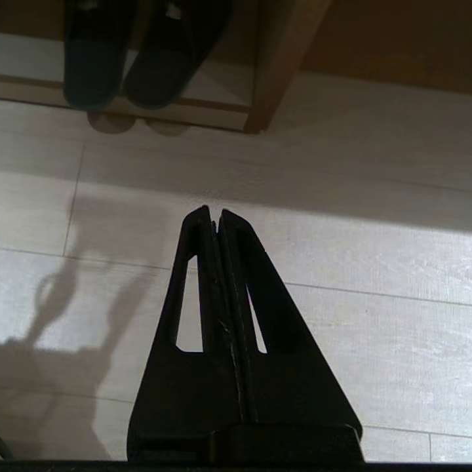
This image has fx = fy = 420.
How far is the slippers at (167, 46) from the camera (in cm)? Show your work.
Real size ≈ 9.9 cm
Opposite edges: (144, 37), (204, 60)
Size in the image = √((204 − 144)² + (60 − 37)²) = 64 px
Depth = focal length × real size / size in the image = 420 × 9.9 / 64 = 65.0 cm
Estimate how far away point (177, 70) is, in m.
0.637
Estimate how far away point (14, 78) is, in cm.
64.4
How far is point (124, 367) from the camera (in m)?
0.617
